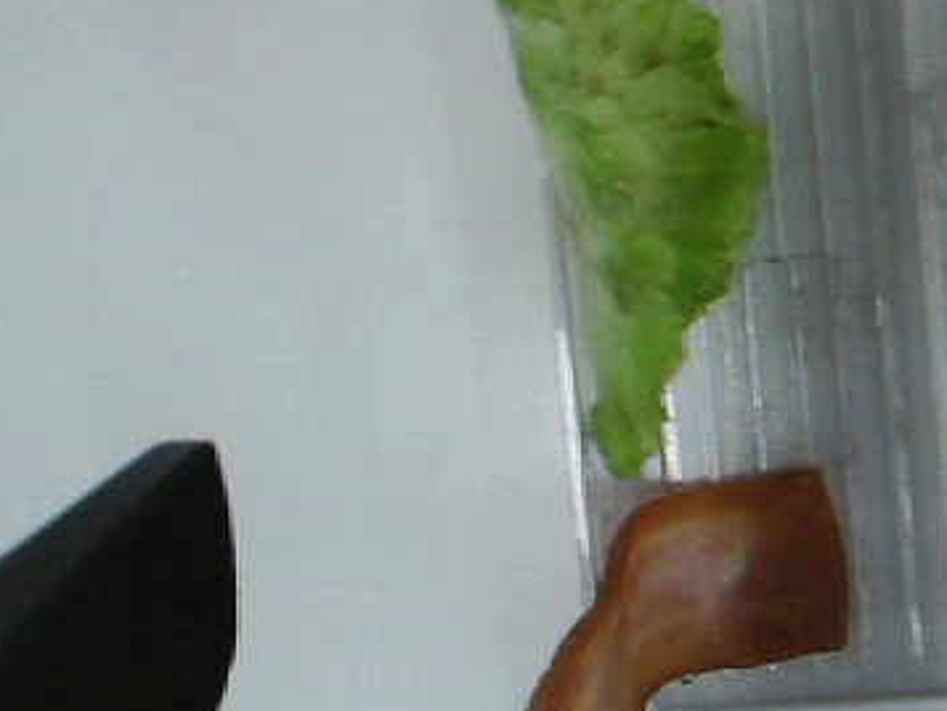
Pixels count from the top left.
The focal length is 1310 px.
Is the bacon strip seen at (725, 574) less than 37 centimetres from where the fingers end? Yes or no?
Answer: Yes.
